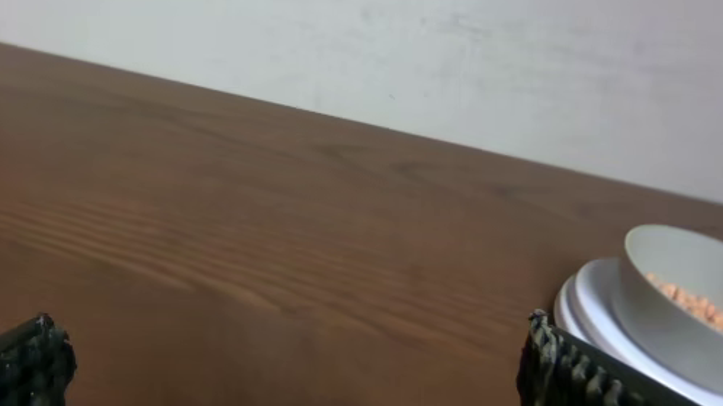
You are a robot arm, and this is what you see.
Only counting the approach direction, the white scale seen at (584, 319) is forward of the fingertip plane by 0.171m.
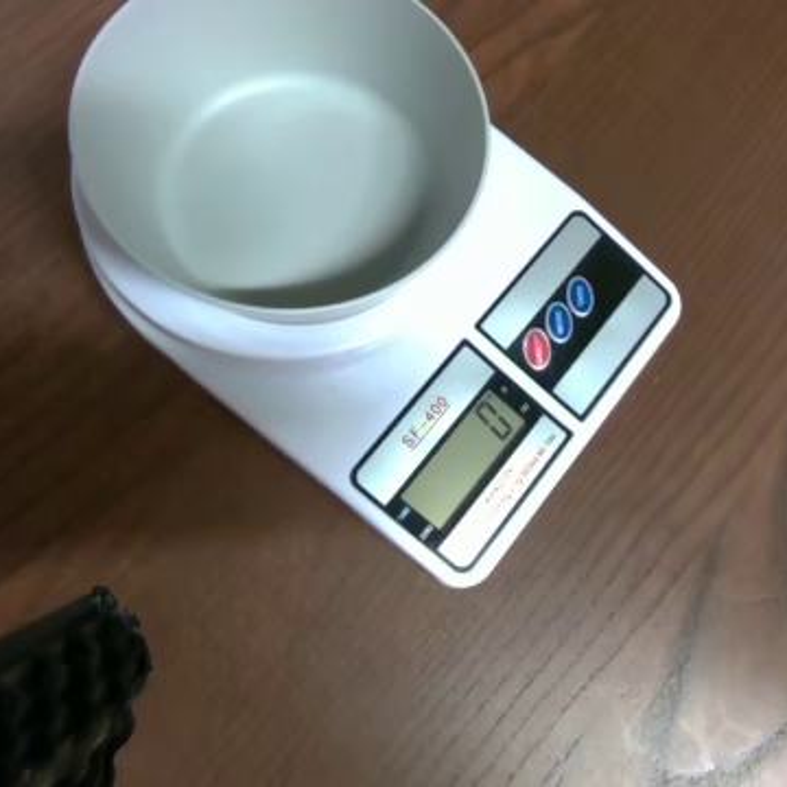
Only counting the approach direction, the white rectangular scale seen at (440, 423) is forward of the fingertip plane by 0.159m.
